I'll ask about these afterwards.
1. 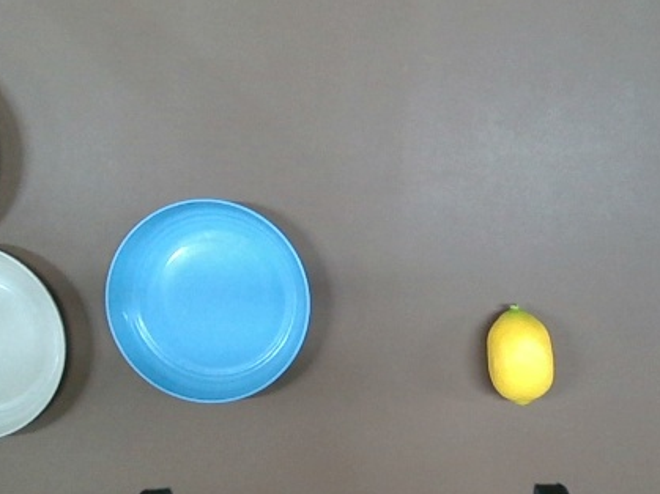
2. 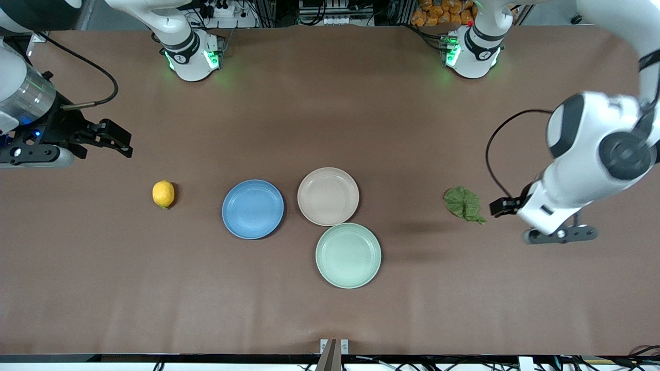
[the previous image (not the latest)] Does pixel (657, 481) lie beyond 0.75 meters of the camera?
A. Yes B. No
B
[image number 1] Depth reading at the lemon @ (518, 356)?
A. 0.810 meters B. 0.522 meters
B
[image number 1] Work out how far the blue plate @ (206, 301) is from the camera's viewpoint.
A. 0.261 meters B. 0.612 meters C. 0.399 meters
B
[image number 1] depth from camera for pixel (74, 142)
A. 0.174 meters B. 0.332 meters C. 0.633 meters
C
